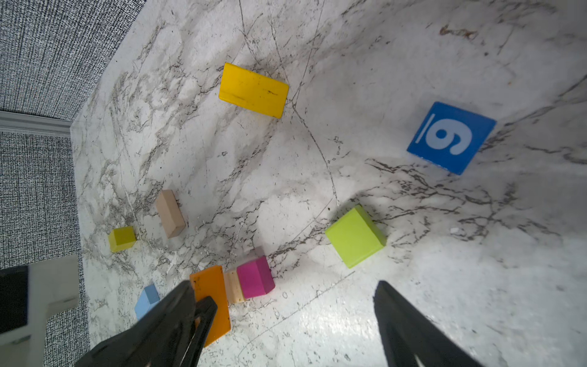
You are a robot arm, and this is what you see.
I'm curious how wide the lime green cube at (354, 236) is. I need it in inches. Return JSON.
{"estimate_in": 1.3}

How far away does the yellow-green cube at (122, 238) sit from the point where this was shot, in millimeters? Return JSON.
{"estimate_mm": 365}

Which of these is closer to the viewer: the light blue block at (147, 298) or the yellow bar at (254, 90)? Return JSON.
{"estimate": "yellow bar"}

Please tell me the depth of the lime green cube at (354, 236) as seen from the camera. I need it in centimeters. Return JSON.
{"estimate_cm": 14.3}

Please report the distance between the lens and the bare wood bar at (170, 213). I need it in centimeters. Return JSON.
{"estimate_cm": 28.1}

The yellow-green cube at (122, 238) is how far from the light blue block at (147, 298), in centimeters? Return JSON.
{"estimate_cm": 11.4}

